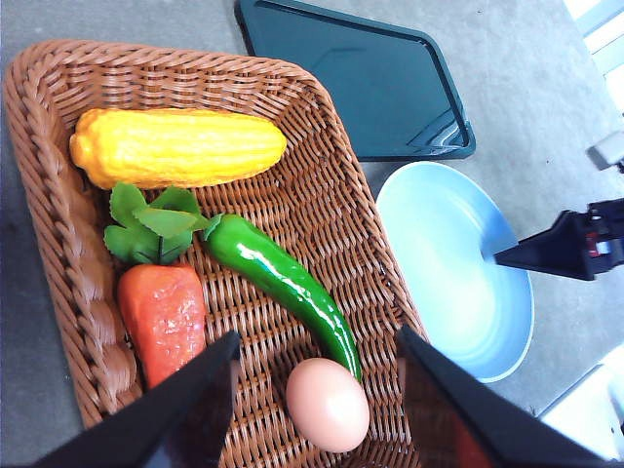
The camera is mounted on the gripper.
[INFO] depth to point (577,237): 39.5cm
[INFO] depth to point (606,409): 49.0cm
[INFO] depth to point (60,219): 19.6cm
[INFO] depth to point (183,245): 24.2cm
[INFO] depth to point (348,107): 42.1cm
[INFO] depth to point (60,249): 19.2cm
